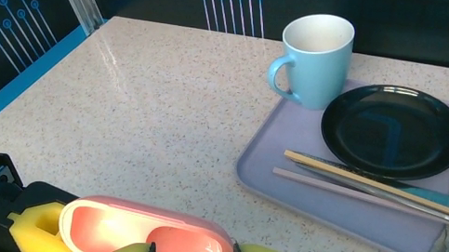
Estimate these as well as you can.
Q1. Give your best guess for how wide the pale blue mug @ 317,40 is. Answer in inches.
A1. 3.4 in

